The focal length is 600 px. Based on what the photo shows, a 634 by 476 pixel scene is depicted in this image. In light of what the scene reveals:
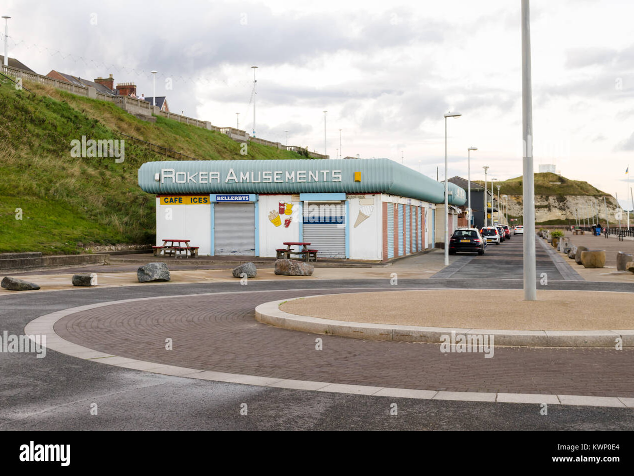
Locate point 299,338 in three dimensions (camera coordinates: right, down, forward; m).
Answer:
(-0.28, 1.59, 9.56)

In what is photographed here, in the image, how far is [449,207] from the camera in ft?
169

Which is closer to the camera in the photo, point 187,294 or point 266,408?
point 266,408

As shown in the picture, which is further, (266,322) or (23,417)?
(266,322)

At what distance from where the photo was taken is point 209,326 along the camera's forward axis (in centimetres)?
1070

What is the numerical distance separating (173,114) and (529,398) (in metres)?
71.0

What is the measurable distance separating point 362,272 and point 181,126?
5084 cm

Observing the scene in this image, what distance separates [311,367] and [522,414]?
2.85 meters

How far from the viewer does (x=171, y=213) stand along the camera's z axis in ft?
109

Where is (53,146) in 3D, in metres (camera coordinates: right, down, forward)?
(-17.65, -6.10, 40.48)

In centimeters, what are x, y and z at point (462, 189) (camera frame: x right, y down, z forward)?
(1510, -497, 6234)

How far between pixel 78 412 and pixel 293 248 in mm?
25780

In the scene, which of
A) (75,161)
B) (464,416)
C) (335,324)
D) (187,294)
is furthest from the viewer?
(75,161)

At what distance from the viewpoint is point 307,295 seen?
1625cm

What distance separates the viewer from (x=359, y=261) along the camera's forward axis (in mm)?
30210

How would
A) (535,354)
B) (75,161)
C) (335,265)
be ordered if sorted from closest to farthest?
(535,354)
(335,265)
(75,161)

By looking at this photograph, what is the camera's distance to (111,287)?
18.2m

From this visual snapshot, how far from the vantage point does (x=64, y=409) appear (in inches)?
220

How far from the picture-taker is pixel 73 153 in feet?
135

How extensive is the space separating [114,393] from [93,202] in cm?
3247

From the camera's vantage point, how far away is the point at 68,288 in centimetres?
1777

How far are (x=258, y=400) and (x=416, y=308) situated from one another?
6.07 meters
